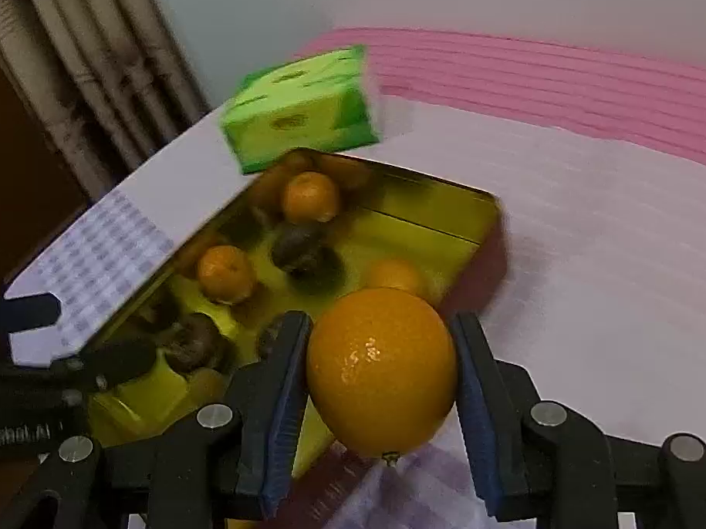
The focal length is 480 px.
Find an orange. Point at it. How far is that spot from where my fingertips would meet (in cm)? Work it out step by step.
Where the fingertips would meet: pixel (385, 335), depth: about 12.9 cm
Orange: pixel (381, 356), depth: about 9.5 cm
Forward = object depth - fingertip depth = 9.5 - 12.9 = -3.4 cm
Right of the fingertips: about -0.1 cm
Down from the fingertips: about -0.5 cm
Distance = sqrt(forward^2 + right^2 + down^2) = sqrt((-3.4)^2 + (-0.1)^2 + (-0.5)^2) = 3.4 cm
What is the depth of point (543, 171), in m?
0.321
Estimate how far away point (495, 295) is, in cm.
25.3
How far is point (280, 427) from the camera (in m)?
0.078
